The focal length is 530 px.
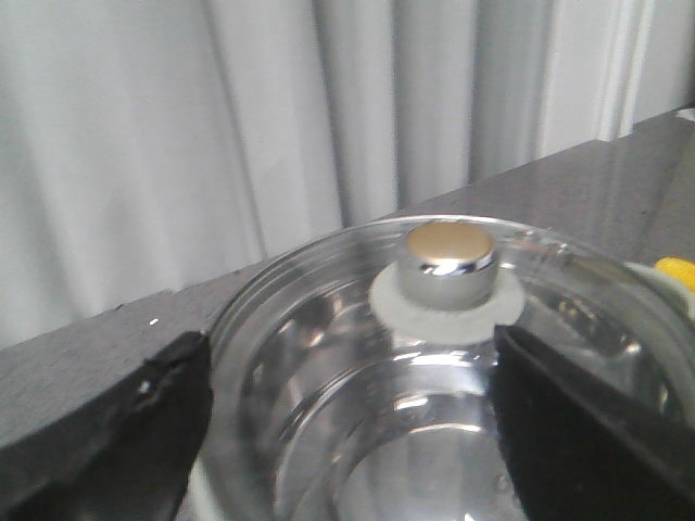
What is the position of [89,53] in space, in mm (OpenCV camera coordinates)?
(-221, -158, 461)

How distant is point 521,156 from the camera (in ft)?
2.65

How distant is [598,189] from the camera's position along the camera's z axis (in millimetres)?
699

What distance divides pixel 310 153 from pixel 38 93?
0.27 m

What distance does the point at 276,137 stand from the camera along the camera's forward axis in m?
0.59

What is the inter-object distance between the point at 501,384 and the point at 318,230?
0.55 metres

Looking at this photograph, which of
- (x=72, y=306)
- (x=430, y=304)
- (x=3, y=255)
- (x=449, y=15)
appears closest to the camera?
(x=430, y=304)

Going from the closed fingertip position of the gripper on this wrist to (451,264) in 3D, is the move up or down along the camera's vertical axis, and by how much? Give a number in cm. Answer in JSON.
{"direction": "up", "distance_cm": 2.3}

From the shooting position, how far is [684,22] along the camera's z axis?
33.42 inches

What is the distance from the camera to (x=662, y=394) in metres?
0.25

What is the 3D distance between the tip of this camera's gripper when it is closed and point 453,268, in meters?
0.10

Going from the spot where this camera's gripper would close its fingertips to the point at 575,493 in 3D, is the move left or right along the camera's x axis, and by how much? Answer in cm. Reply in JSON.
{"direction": "right", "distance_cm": 3.4}

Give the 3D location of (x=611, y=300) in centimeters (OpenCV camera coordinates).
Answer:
(14.4, 3.3, 29.5)

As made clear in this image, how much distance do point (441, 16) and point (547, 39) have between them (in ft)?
0.57

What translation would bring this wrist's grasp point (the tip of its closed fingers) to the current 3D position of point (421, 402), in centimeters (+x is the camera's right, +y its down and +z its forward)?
(4.7, 7.0, 22.4)

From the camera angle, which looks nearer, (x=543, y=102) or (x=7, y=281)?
(x=7, y=281)

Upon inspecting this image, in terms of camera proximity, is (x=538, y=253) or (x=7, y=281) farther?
(x=7, y=281)

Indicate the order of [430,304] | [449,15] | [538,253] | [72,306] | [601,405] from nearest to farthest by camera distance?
1. [601,405]
2. [430,304]
3. [538,253]
4. [72,306]
5. [449,15]

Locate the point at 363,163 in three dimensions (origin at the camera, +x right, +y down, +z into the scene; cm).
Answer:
(1.9, -9.6, 67.9)

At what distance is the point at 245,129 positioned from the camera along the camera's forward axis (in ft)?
1.89

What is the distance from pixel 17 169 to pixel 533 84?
0.64 m

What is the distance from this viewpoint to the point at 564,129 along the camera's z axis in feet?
2.67

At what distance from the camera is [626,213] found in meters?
0.64

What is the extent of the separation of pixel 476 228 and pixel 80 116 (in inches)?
15.81

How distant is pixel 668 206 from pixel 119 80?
2.012 ft

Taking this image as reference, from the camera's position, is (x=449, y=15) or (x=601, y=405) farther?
(x=449, y=15)

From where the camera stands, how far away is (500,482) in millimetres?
300
